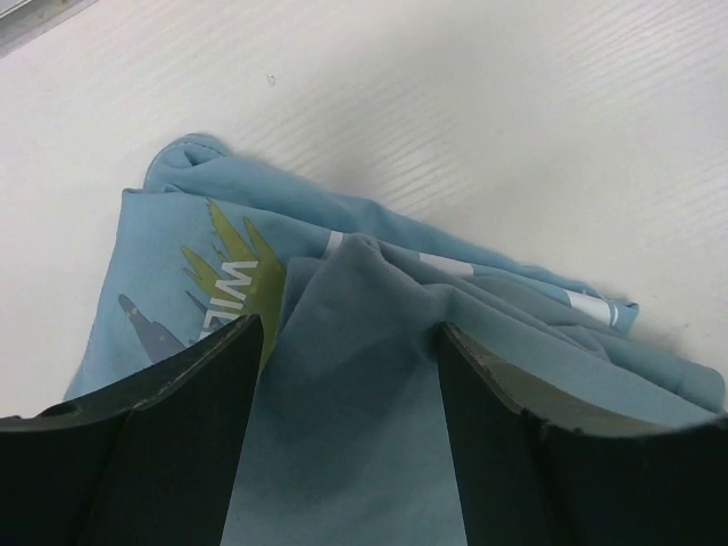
Find the distance between the spot at pixel column 684, row 122 and the camera. Round it. Answer in a sentence. Answer: The depth of the spot at pixel column 684, row 122 is 19 centimeters.
Can the camera see the white table right now? Write 1 for yes and 0 for no. Answer: 1
The spot at pixel column 481, row 378 is how far from the camera? Round it. Answer in a sentence. Answer: Along the camera's viewing axis, the spot at pixel column 481, row 378 is 9 centimeters out.
Report the depth value at the light-blue shirt at pixel column 160, row 228. Round it. Answer in a sentence. Answer: The distance between the lens and the light-blue shirt at pixel column 160, row 228 is 17 centimeters.
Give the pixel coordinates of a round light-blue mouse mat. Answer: This image doesn't seem to have a round light-blue mouse mat in it.
Where in the image do you see the slate-teal shirt, and how far from the camera (in centimetres)? Answer: column 354, row 456, 16 centimeters
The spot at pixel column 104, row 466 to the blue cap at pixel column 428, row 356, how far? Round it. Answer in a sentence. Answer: I can't see the blue cap here.
